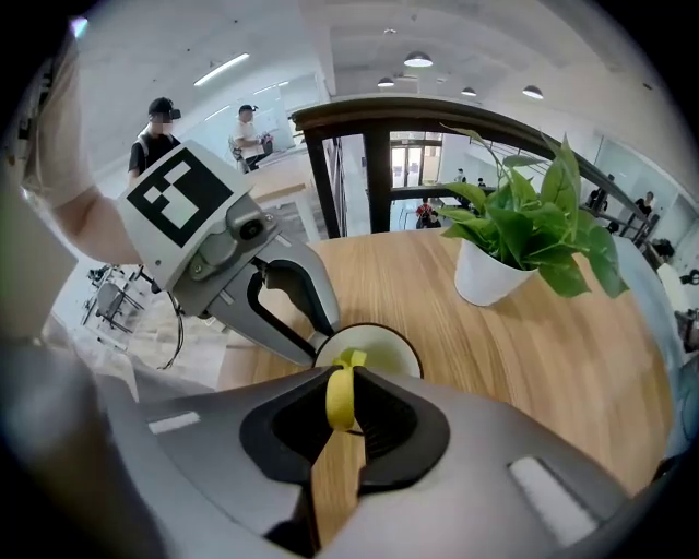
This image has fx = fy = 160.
**Please report the distance between the lens and the point at [476, 225]. Report lengths in centimetres. No need to be exact.**
15 cm.

**Please report the distance between the lens and the point at [329, 202]. Report lengths in centimetres. No need to be exact.**
46 cm.

**Please report the distance between the lens and the point at [480, 189]. Report lengths in centimetres. No need to be exact.**
18 cm.

